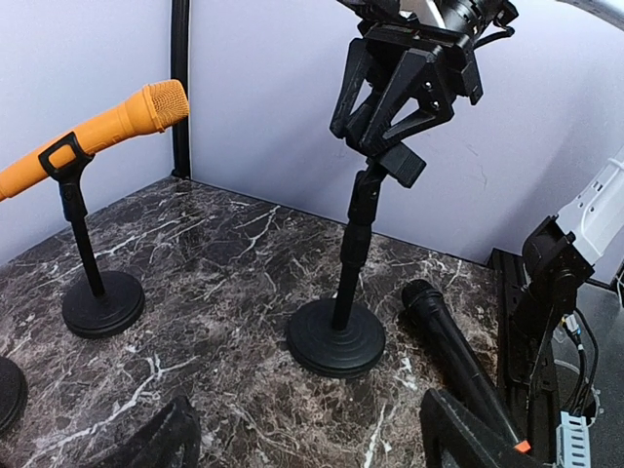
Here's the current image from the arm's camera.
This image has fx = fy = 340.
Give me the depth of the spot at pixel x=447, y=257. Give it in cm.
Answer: The camera is 52.3 cm from the spot at pixel x=447, y=257.
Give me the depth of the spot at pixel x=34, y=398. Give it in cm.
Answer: The camera is 23.6 cm from the spot at pixel x=34, y=398.
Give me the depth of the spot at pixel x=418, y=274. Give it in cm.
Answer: The camera is 47.8 cm from the spot at pixel x=418, y=274.
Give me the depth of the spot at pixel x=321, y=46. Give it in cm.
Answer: The camera is 53.7 cm from the spot at pixel x=321, y=46.
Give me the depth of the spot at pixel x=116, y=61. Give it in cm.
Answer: The camera is 52.7 cm from the spot at pixel x=116, y=61.
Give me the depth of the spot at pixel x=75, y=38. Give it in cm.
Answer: The camera is 42.6 cm from the spot at pixel x=75, y=38.
